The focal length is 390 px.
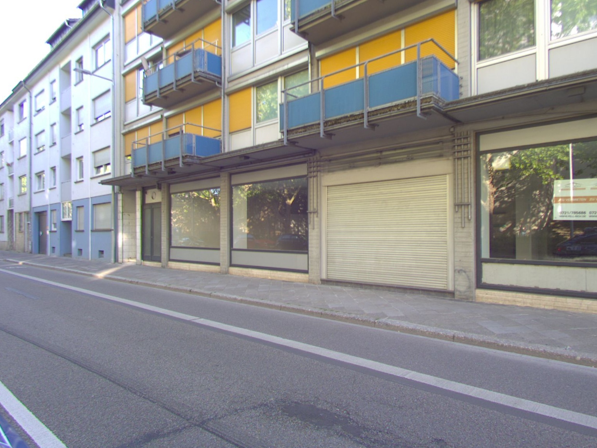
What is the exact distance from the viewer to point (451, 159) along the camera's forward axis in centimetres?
813

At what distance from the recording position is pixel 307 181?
12.1 m

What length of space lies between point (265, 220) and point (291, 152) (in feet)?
30.1

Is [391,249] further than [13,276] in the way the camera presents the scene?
No

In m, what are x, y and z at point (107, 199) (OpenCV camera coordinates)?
(-9.60, -1.22, 19.65)

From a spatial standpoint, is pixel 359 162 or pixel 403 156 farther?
pixel 359 162

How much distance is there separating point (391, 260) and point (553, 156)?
13.2ft

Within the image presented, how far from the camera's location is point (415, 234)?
28.5ft

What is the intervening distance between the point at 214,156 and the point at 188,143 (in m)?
0.99

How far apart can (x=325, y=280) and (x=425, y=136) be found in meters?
4.31

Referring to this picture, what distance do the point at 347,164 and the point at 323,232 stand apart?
1.86 m

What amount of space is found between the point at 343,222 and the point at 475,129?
12.3ft

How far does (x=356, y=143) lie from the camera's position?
966 centimetres

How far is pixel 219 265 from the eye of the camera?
44.5ft

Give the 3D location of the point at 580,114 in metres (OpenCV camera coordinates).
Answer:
(4.86, -1.83, 6.65)

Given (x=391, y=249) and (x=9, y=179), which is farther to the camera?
(x=9, y=179)

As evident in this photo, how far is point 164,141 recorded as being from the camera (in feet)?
52.8

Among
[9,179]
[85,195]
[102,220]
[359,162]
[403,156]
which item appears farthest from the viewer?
[9,179]

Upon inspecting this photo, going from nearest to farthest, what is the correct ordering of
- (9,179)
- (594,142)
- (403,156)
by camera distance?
(594,142) → (403,156) → (9,179)

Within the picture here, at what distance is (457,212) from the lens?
7965mm

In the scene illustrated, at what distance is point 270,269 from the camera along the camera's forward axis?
11.8m

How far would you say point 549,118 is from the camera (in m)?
7.08

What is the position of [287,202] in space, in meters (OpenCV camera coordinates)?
(-0.61, -1.14, 21.07)
